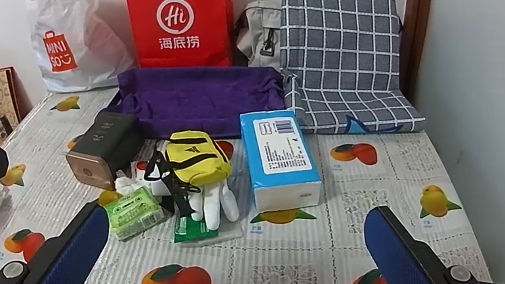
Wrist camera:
Prompt: farther from camera: the red paper bag at pixel x=180, y=6 or the blue tissue pack at pixel x=283, y=172?
Response: The red paper bag

Prompt: How much is the width of the yellow pouch at pixel x=196, y=159, in cm?
Response: 7.2 cm

Prompt: How wide do my fingers need to spread to hold the blue tissue pack at pixel x=283, y=172, in cm?
Response: 8.7 cm

Prompt: Which is the more distant of the yellow pouch at pixel x=196, y=159 and the purple fabric tray at pixel x=169, y=99?
Response: The purple fabric tray

Prompt: distance from camera to the green tissue pack at pixel x=136, y=212, in cm?
Response: 36.8 cm

